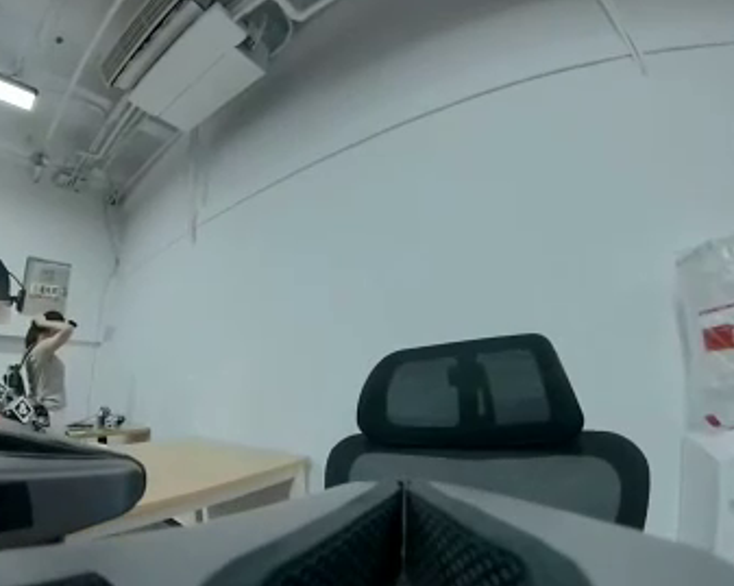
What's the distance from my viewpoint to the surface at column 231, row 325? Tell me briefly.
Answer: In camera coordinates, the surface at column 231, row 325 has a depth of 159.3cm.
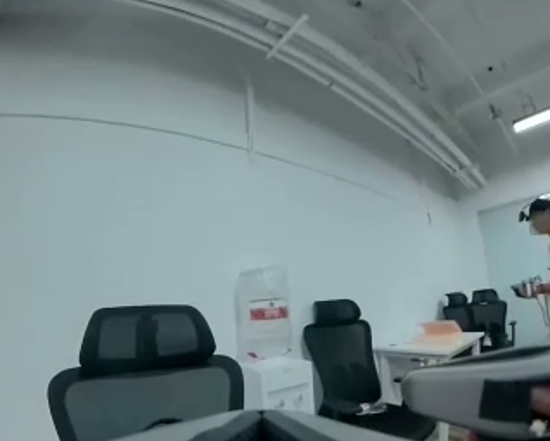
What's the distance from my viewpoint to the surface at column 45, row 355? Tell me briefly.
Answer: In camera coordinates, the surface at column 45, row 355 has a depth of 69.6cm.
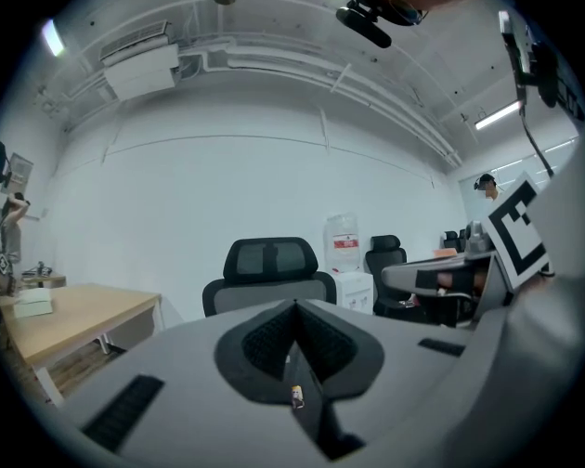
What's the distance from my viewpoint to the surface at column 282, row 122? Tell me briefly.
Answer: In camera coordinates, the surface at column 282, row 122 has a depth of 112.3cm.
